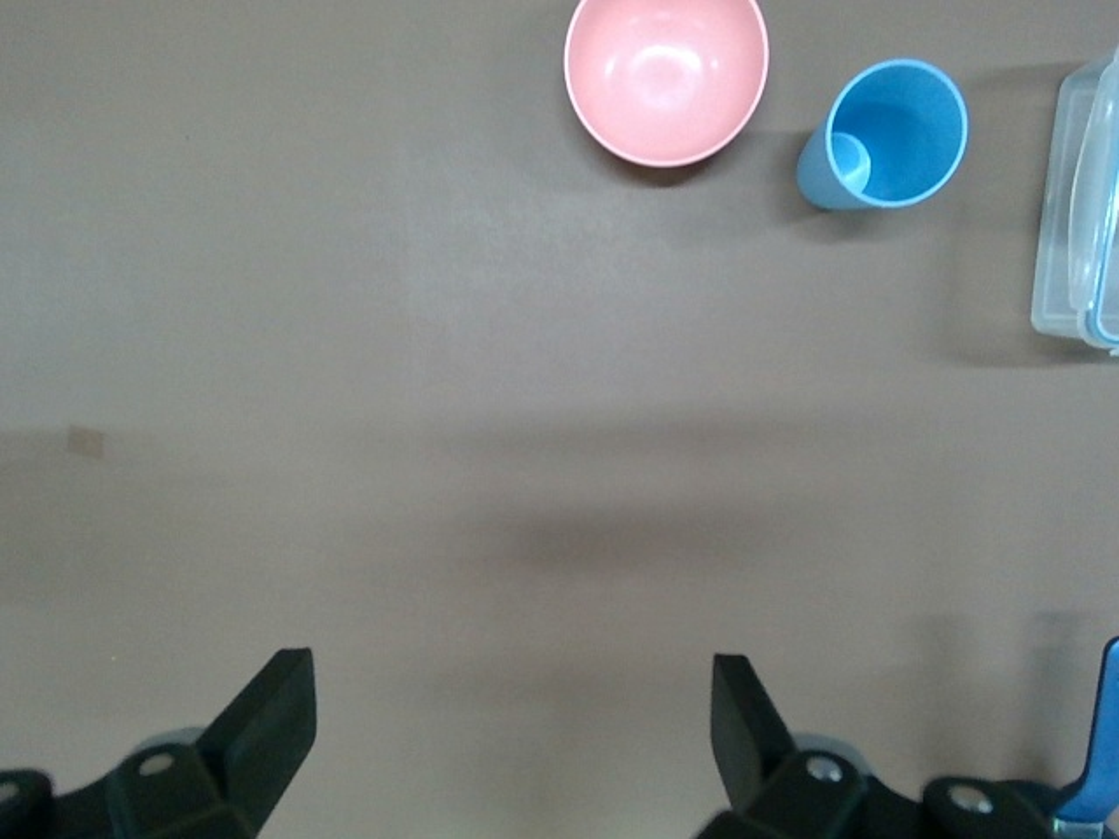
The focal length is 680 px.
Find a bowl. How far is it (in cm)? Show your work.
Location: (667, 74)
Edge pixels: (567, 83), (763, 83)
Apparent span = 763 - 567 = 196 px
Actual span ~ 13.2 cm
Depth = focal length * actual span / apparent span = 680 * 13.2 / 196 = 45.8 cm
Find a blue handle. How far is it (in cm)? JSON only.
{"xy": [1086, 808], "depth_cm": 50.0}
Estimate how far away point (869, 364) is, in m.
0.526
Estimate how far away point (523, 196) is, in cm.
51.5
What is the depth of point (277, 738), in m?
0.130
